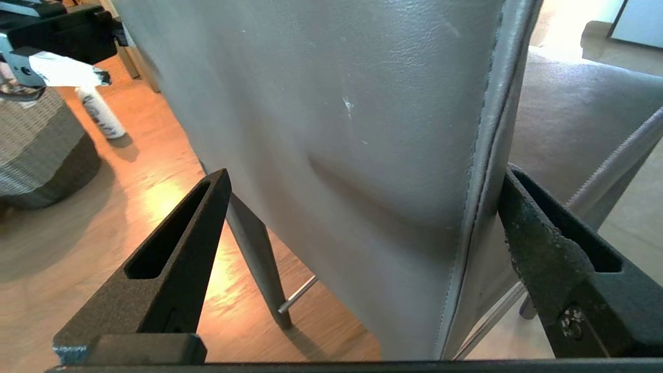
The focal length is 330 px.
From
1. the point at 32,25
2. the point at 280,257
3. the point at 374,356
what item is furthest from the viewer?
the point at 280,257

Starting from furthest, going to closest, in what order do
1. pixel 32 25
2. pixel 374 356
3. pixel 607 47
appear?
pixel 607 47
pixel 374 356
pixel 32 25

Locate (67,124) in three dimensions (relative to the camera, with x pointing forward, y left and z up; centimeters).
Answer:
(120.9, 96.7, 24.0)

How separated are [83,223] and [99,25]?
1005 millimetres

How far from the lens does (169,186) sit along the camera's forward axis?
1178 mm

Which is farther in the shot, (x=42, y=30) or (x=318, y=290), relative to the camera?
(x=318, y=290)

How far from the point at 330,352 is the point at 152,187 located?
858mm

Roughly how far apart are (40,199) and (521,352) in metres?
1.500

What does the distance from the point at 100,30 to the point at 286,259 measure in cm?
67.8

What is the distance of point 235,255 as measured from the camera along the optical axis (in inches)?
36.79

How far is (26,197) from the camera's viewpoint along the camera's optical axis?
1.121m

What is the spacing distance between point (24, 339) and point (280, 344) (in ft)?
2.129

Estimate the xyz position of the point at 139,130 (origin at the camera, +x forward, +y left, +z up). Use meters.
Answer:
(1.479, 0.860, 0.262)

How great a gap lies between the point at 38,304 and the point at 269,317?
2.116 ft

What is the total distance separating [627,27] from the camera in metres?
1.484

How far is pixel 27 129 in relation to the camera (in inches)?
41.48

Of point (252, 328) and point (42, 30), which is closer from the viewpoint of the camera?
point (42, 30)

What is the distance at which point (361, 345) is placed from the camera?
0.727 m

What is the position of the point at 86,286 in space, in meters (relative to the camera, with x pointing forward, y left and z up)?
(0.918, 0.678, -0.265)

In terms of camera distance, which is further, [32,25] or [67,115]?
[67,115]

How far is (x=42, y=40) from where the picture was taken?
0.301 metres

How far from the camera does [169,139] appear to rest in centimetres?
138.9

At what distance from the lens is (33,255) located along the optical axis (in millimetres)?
1020
